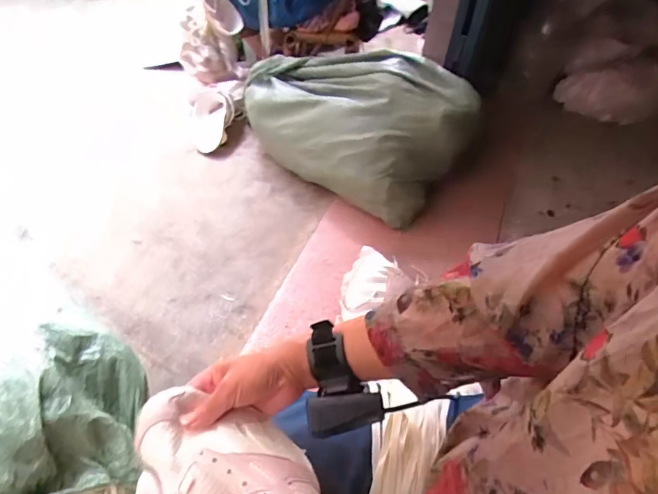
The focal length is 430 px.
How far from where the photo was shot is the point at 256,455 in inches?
14.57

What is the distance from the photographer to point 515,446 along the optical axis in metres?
0.280

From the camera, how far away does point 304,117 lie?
50.68 inches

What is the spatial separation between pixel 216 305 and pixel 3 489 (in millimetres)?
560

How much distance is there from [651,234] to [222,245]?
44.33 inches

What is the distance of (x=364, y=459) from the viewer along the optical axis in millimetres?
448

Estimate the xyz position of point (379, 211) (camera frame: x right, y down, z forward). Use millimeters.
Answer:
(149, -106, 1275)

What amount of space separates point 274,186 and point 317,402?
1.184 meters

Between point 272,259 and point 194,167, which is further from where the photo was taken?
point 194,167

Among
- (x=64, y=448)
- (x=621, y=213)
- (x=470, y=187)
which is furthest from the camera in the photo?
(x=470, y=187)

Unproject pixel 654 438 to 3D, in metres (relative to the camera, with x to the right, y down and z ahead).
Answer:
(0.151, 0.088, 0.200)

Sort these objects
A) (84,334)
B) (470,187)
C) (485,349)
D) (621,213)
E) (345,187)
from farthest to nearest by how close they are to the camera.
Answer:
(470,187), (345,187), (84,334), (485,349), (621,213)

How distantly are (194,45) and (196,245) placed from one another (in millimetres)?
854

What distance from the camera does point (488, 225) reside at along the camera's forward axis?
1.585m

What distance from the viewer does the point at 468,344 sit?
33.6cm

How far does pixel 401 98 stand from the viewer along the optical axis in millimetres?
1167

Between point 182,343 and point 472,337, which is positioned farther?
point 182,343

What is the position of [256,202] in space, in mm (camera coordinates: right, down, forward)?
(-223, -137, 1335)

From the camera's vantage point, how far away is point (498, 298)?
31.1 centimetres

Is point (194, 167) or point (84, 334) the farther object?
point (194, 167)

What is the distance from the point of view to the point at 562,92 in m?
1.788

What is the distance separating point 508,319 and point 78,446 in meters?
0.718

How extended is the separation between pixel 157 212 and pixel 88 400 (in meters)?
0.759
